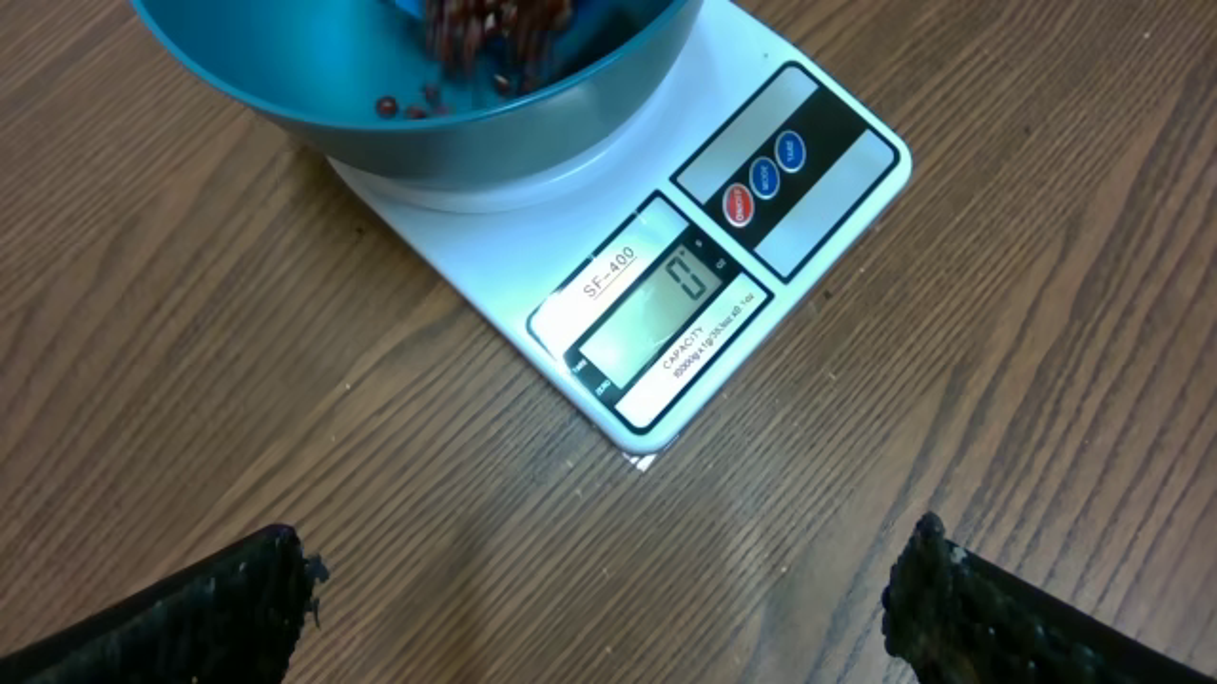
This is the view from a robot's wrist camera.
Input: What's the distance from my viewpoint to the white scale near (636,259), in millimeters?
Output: 213 millimeters
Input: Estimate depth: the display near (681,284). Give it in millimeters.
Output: 212 millimeters
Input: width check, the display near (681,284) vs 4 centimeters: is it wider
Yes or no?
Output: no
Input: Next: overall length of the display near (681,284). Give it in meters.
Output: 0.050 meters
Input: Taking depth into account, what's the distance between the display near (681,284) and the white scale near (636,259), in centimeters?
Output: 1.8 centimeters
